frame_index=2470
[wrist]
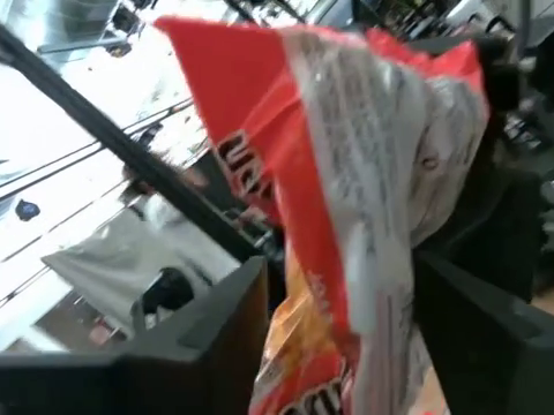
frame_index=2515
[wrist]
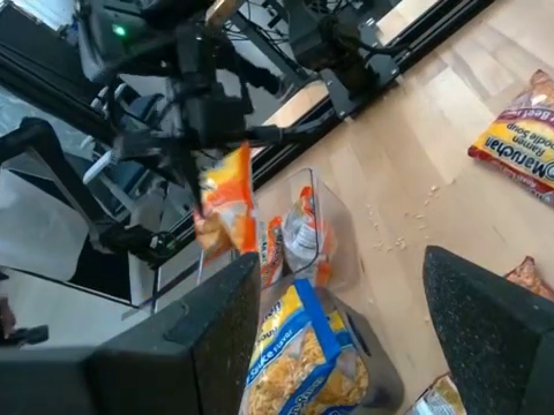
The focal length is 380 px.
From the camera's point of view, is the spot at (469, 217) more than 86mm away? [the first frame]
Yes
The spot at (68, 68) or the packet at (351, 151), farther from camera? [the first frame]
The spot at (68, 68) is the more distant one.
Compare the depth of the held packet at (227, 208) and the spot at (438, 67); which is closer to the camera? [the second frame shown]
The held packet at (227, 208) is the nearer one.
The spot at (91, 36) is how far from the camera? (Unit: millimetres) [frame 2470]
It's 3086mm away.
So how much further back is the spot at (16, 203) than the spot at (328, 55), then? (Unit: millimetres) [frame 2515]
By about 1926mm.
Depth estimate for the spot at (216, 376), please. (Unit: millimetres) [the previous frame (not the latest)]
60mm.
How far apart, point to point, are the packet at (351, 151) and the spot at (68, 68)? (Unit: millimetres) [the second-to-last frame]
The distance is about 3635mm.
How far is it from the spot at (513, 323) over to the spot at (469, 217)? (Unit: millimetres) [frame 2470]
About 76mm, straight-line.
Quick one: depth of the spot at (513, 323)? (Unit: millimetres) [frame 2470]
Looks like 61mm.
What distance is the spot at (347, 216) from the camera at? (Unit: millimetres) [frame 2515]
557mm, roughly.
